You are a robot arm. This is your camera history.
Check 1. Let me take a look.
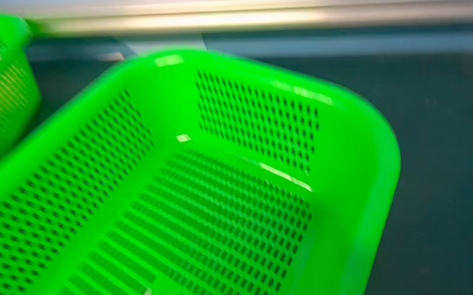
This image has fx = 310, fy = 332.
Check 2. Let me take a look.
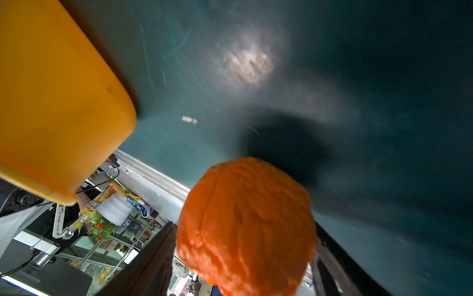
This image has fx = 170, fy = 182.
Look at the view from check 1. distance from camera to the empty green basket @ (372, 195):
20.8 centimeters
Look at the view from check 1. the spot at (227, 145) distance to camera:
35.3 centimeters
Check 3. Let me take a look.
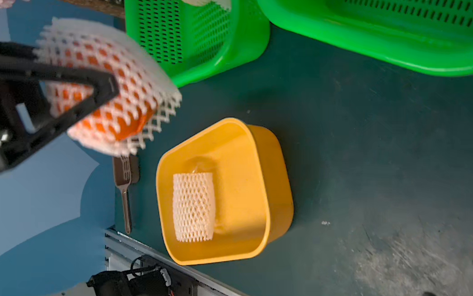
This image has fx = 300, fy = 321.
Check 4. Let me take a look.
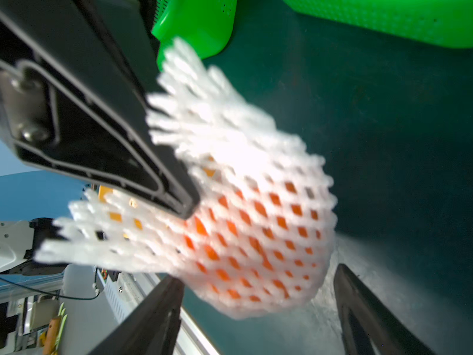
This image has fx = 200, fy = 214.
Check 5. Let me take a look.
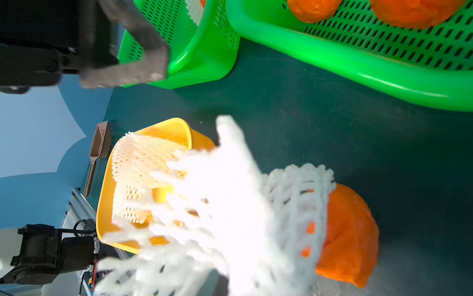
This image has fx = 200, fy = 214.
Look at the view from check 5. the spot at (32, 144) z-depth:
60.0 centimeters
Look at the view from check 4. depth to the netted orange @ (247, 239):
9.0 centimeters
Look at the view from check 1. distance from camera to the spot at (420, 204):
30.1 centimeters
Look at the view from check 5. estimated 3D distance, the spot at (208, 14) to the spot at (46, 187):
73.6 centimeters
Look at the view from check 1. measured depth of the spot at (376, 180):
21.5 centimeters
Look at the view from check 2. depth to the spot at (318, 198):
9.4 centimeters
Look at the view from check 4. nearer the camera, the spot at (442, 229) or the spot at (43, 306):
the spot at (442, 229)
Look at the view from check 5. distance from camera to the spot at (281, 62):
27.4 centimeters
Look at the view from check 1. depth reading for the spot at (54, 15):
43.5 centimeters
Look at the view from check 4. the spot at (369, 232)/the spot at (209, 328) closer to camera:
the spot at (369, 232)
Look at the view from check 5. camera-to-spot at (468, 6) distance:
16.4 centimeters
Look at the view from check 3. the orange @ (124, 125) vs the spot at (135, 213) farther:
the spot at (135, 213)
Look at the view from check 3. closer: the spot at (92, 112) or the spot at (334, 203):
the spot at (92, 112)
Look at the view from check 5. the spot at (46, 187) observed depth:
63.8 centimeters
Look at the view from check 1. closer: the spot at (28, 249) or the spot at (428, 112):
the spot at (28, 249)
